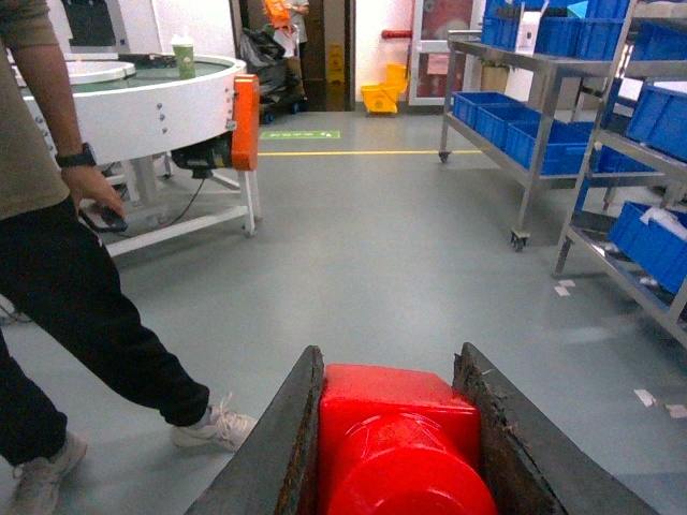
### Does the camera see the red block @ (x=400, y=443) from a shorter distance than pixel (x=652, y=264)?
yes

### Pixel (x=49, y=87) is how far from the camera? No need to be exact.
78 centimetres

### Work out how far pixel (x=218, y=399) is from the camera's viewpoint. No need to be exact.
139 centimetres

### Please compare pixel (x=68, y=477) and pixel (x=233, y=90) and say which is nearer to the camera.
pixel (x=68, y=477)

